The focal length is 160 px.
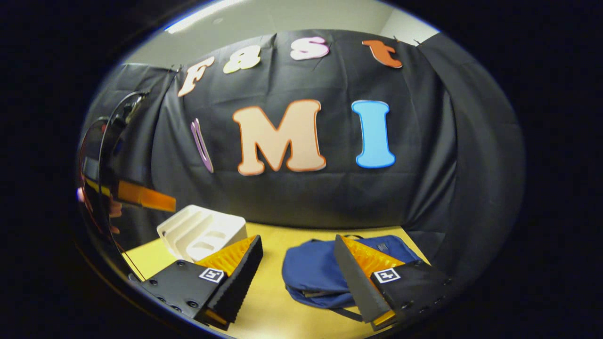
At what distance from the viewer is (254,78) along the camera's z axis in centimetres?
52.0

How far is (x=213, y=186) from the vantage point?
2.280ft

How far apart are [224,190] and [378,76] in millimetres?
941

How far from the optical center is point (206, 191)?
71.5cm

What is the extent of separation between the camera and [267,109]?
0.531 meters

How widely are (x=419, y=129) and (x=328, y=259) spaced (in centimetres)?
64.6

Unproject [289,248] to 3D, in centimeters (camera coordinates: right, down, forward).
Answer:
(-3.9, 27.5, 42.8)

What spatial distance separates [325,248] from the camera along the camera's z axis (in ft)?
1.376

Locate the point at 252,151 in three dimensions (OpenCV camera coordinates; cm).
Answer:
(-20.4, -10.0, 58.4)

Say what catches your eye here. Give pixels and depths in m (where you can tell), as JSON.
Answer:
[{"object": "yellow table", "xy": [273, 306]}, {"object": "blue schoolbag", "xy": [315, 270], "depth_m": 0.321}, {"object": "bookshelf", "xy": [202, 233]}]

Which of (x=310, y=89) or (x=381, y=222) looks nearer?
(x=310, y=89)

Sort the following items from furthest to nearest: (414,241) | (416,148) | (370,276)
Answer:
(414,241), (416,148), (370,276)

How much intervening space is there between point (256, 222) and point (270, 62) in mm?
902

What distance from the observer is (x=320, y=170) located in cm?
56.7

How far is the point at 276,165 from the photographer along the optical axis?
1.930ft

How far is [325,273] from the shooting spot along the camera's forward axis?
0.306 m

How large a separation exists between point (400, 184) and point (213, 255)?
2.078ft

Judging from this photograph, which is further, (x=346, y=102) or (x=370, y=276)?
(x=346, y=102)
